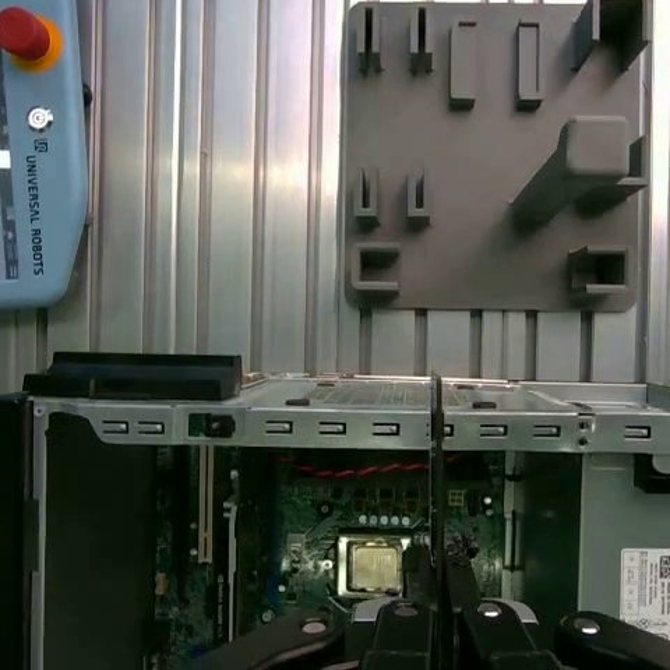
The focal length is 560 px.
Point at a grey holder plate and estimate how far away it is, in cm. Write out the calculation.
Position in the image: (496, 166)
Edge pixels: (345, 152), (647, 156)
Span in pixels = √((647 - 345)² + (156 - 152)²) = 302 px
Physical span ≈ 20.1 cm
Depth = focal length · physical span / span in pixels = 560 · 20.1 / 302 = 37.3 cm
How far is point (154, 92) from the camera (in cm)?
39.6
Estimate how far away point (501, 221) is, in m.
0.390
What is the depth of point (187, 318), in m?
0.398
